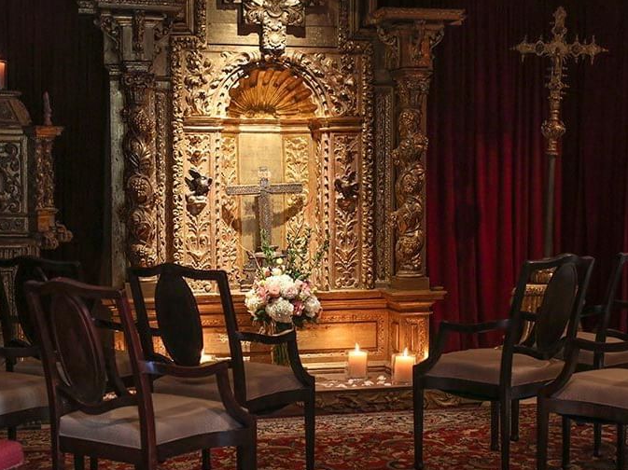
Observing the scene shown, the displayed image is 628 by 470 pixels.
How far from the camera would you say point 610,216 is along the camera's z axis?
736 centimetres

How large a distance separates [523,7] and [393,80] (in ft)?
4.20

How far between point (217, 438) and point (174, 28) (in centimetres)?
340

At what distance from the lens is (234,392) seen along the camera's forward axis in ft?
13.6

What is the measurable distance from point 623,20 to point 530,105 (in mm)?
815

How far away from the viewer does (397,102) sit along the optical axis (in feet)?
21.8

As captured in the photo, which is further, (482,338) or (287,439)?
(482,338)

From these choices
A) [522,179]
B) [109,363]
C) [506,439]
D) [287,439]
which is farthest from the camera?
[522,179]

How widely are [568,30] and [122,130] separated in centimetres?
311

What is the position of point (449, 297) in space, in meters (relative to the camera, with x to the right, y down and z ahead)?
(0.90, 0.41, 7.36)

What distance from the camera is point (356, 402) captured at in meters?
6.00

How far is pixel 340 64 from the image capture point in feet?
22.0

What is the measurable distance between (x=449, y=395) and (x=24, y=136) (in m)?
2.69

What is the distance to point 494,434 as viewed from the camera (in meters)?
5.10

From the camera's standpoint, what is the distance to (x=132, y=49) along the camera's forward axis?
6.12 metres

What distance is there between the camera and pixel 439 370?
4.73 m

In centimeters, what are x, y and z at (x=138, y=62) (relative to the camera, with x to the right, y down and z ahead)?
(-97, -95, 613)

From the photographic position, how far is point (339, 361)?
675cm

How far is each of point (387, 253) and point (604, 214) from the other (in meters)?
1.64

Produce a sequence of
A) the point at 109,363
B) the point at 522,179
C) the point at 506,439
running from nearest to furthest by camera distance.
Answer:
the point at 109,363
the point at 506,439
the point at 522,179

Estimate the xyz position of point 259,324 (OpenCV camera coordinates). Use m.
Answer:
(-0.31, 0.52, 6.41)

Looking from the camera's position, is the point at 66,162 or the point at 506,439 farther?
the point at 66,162
